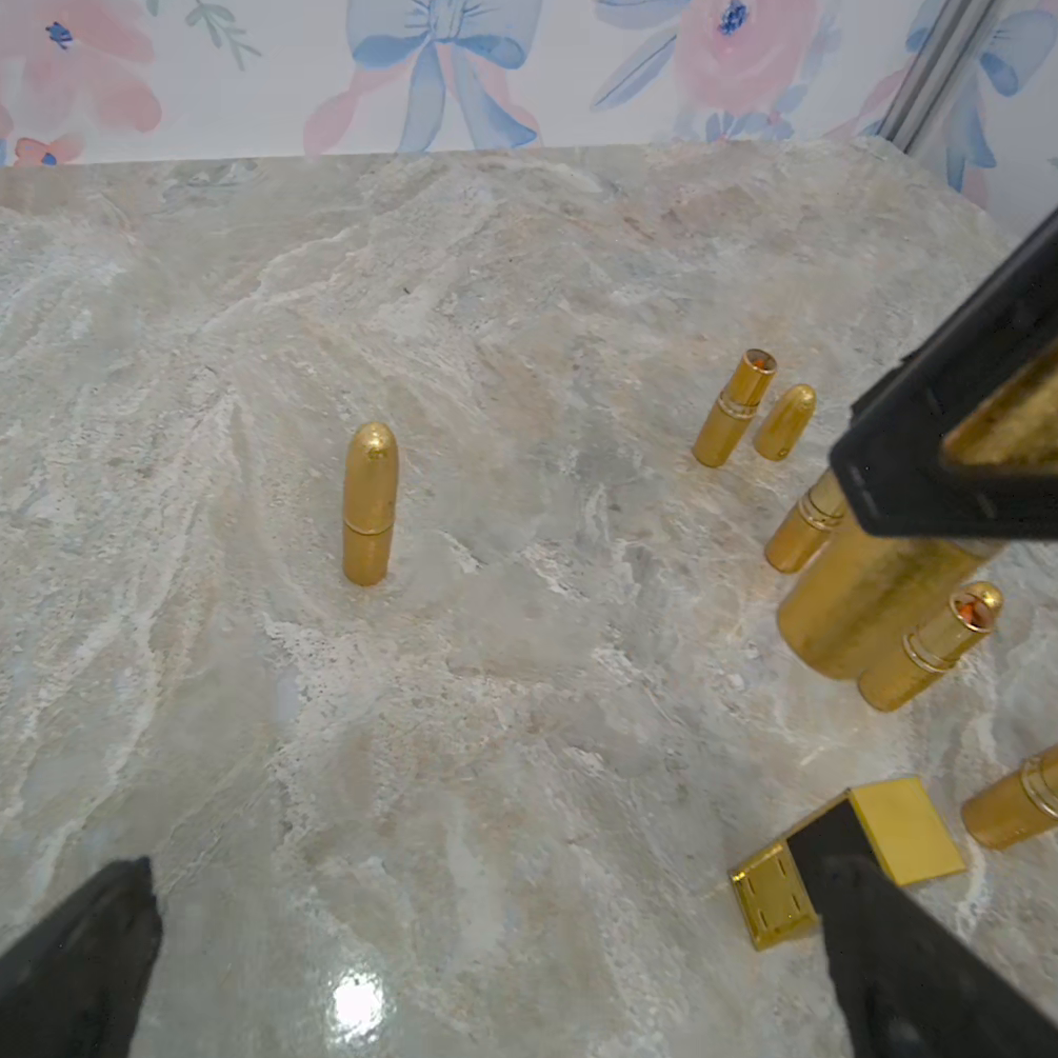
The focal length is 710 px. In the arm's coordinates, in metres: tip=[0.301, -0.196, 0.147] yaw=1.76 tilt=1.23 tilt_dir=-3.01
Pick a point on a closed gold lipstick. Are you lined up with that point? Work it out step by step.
Closed gold lipstick: at (366, 519)
Spot straight below the gripper: (408, 1042)
Gap right in the image ≈ -0.030 m
Gap up in the image ≈ 0.138 m
Image right, in the arm's axes = (cos(yaw), sin(yaw)) = (cos(1.76), sin(1.76)) = (-0.188, 0.982)
Image up, in the arm's axes = (-sin(yaw), cos(yaw)) = (-0.982, -0.188)
Move = gap right × image right + gap up × image up = -0.030 × (-0.188, 0.982) + 0.138 × (-0.982, -0.188) = (-0.130, -0.055) m
Target = tip + move = (0.301, -0.196) + (-0.130, -0.055) = (0.171, -0.251) m
Distance to move = √((-0.130)² + (-0.055)²) = 0.141 m
Lined up (within 0.02 m)? 0.141 ≥ 0.02, so no
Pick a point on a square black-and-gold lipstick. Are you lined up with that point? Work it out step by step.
Square black-and-gold lipstick: at (907, 827)
Spot straight below the gripper: (408, 1042)
Gap right in the image ≈ 0.118 m
Gap up in the image ≈ 0.035 m
Image right, in the arm's axes = (cos(yaw), sin(yaw)) = (cos(1.76), sin(1.76)) = (-0.188, 0.982)
Image up, in the arm's axes = (-sin(yaw), cos(yaw)) = (-0.982, -0.188)
Move = gap right × image right + gap up × image up = 0.118 × (-0.188, 0.982) + 0.035 × (-0.982, -0.188) = (-0.057, 0.109) m
Target = tip + move = (0.301, -0.196) + (-0.057, 0.109) = (0.244, -0.087) m
Distance to move = √((-0.057)² + 0.109²) = 0.123 m
Lined up (within 0.02 m)? 0.123 ≥ 0.02, so no
